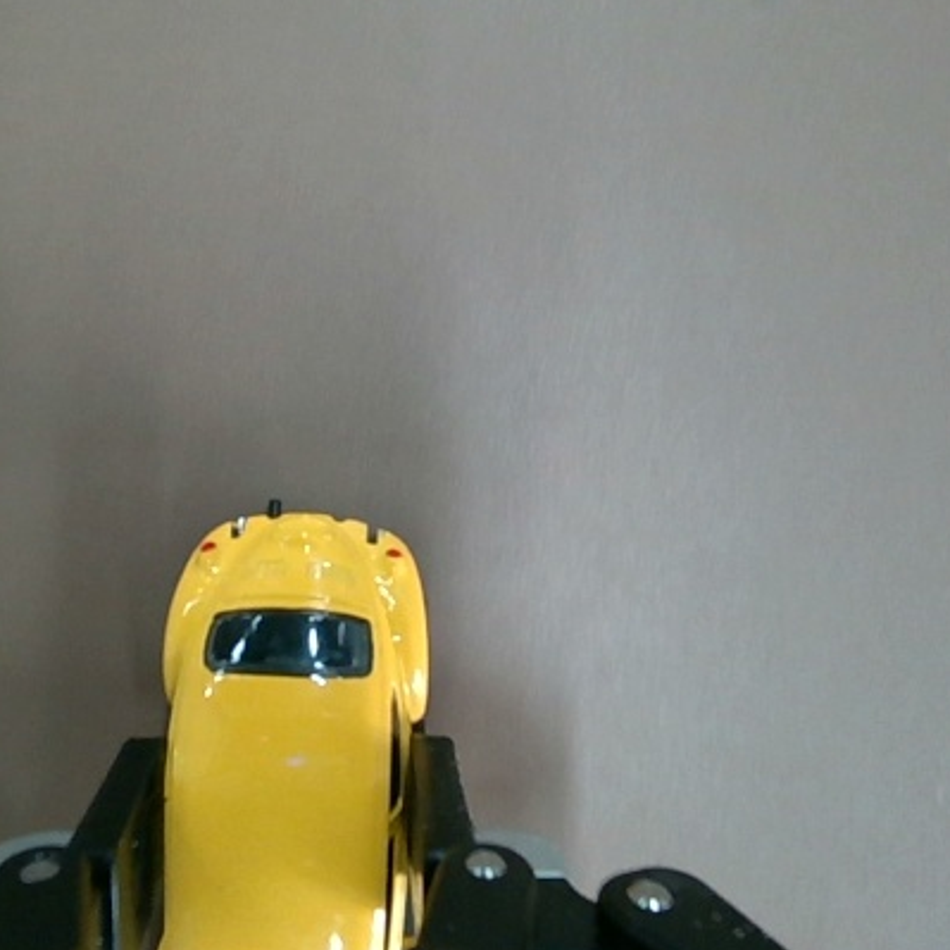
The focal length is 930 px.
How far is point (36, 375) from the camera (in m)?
0.179
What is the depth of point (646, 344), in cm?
17.6
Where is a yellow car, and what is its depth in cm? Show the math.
Location: (296, 653)
Edge pixels: (171, 748), (408, 758)
Size in the image = sqrt((408 - 171)^2 + (758 - 748)^2) = 237 px
Actual size ≈ 3.6 cm
Depth = focal length * actual size / size in the image = 930 * 3.6 / 237 = 14.1 cm
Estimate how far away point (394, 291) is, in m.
0.178
